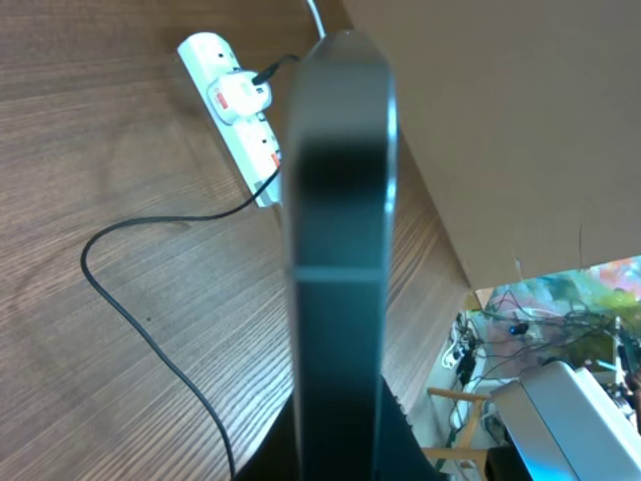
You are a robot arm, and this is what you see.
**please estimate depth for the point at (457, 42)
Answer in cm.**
~70.2cm

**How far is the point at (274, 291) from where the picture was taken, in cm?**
~50.6cm

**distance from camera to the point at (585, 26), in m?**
~0.603m

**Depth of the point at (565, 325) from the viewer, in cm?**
~214.3cm

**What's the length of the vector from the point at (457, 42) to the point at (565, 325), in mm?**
~1930mm

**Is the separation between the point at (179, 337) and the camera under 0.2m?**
no

